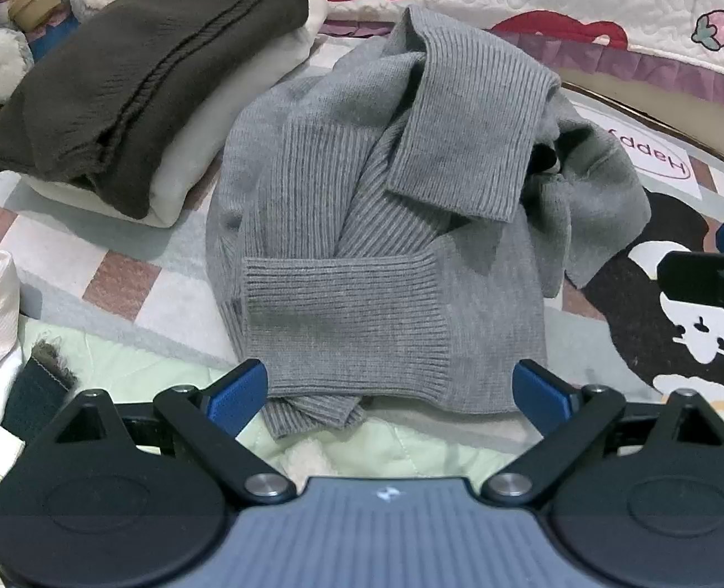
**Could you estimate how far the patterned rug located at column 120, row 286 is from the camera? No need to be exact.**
Around 324 millimeters

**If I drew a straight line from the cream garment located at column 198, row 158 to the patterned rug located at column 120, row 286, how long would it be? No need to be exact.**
Around 136 millimeters

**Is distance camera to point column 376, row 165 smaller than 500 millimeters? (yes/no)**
Yes

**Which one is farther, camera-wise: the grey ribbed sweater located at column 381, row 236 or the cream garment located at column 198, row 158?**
The cream garment

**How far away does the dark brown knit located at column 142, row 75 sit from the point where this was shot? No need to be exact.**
Around 275 millimeters

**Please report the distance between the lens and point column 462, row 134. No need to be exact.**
Around 226 millimeters

